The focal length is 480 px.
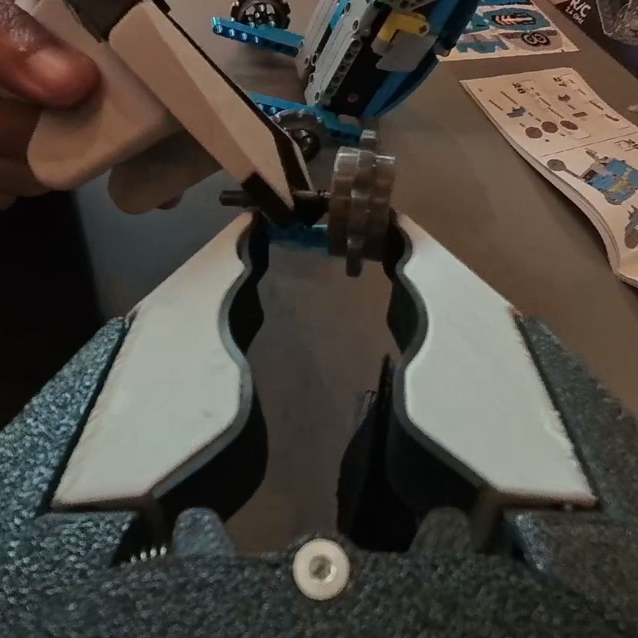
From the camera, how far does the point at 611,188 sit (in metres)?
0.31

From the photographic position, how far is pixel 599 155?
0.34m

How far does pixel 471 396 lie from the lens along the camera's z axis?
7.8cm

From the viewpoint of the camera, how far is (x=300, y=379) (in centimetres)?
22.4

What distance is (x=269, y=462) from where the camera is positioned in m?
0.21

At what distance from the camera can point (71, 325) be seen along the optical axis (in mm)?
192

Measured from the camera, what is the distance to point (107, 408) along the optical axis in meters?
0.08

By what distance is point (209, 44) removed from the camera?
30.8 cm
